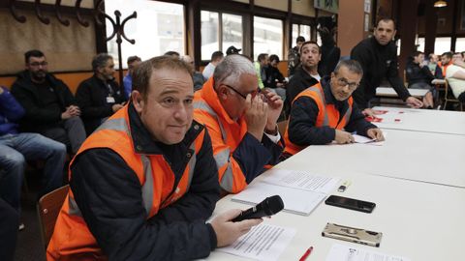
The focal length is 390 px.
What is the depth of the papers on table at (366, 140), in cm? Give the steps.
Edges: (352, 136), (386, 136)
True size across the line of sight: about 21.7 cm
Size in the image = 386 - 352 = 34 px
Distance = focal length * true size / size in the image = 390 * 21.7 / 34 = 248.9 cm
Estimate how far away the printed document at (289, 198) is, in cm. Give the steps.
Edges: (231, 198), (326, 195)
True size across the line of sight: about 36.4 cm
Size in the image = sqrt((326 - 231)^2 + (198 - 195)^2) = 95 px
Distance = focal length * true size / size in the image = 390 * 36.4 / 95 = 149.4 cm
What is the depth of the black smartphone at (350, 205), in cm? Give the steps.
Edges: (326, 199), (374, 208)
True size across the line of sight: about 17.6 cm
Size in the image = sqrt((374 - 326)^2 + (208 - 199)^2) = 49 px
Distance = focal length * true size / size in the image = 390 * 17.6 / 49 = 140.1 cm
